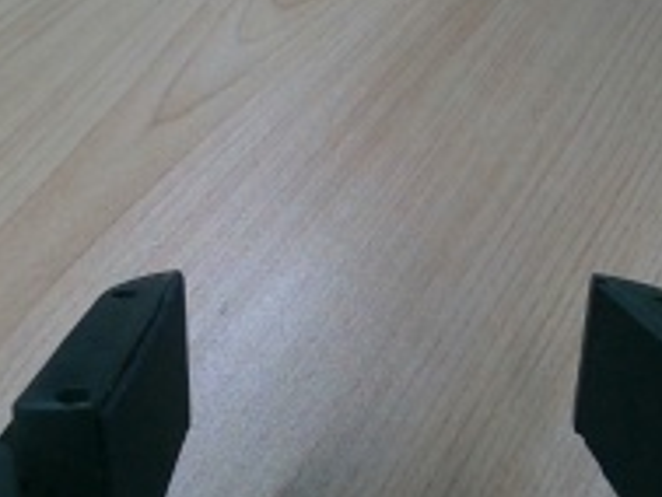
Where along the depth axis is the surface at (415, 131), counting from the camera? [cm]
16 cm
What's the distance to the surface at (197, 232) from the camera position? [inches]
6 in
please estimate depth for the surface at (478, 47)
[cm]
18 cm
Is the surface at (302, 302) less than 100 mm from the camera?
no
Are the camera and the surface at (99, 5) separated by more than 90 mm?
yes
